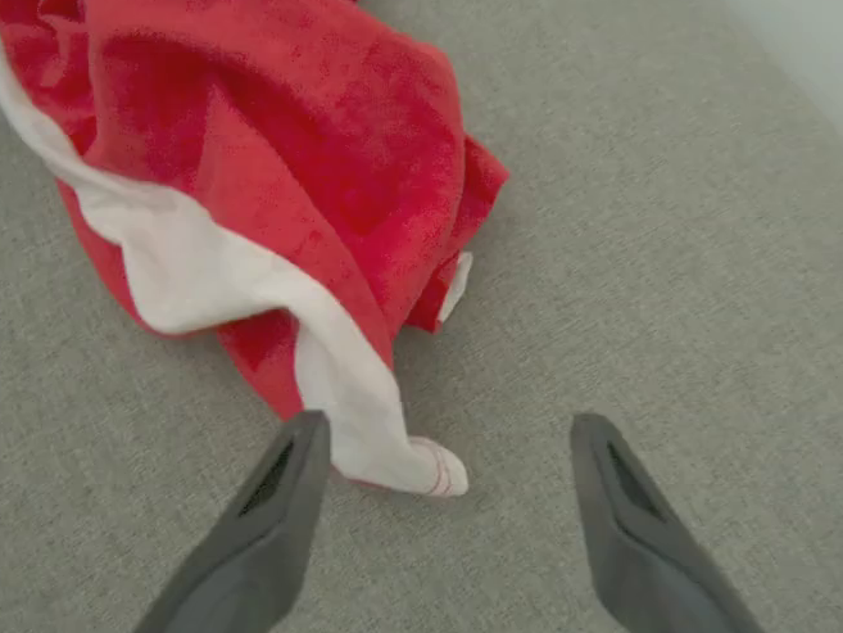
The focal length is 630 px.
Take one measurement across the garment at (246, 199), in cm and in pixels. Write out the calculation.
Actual size ≈ 12.3 cm
Endpoints: (106, 282), (453, 78)
Size in pixels = sqrt((453 - 106)^2 + (282 - 78)^2) = 403 px
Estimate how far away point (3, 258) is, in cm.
20.9
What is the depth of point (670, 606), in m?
0.067
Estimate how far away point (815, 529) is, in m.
0.219
